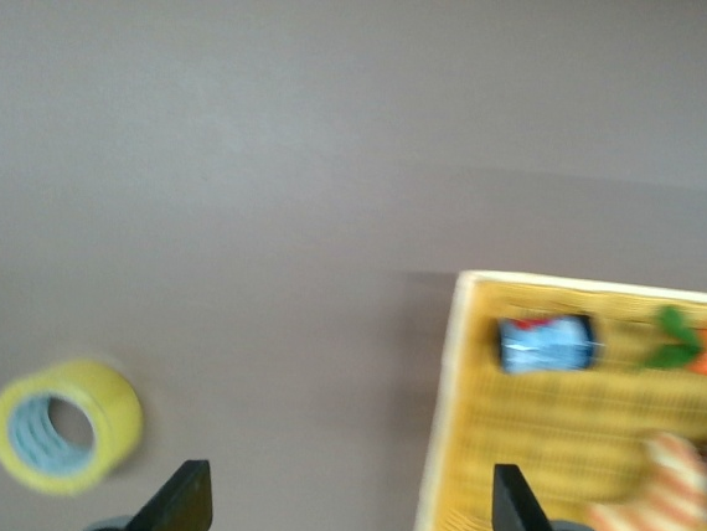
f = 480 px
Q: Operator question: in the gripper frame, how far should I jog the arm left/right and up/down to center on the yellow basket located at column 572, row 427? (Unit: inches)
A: Right by 7 inches / down by 4 inches.
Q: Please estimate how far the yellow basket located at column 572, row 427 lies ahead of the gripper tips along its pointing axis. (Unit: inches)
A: About 11 inches.
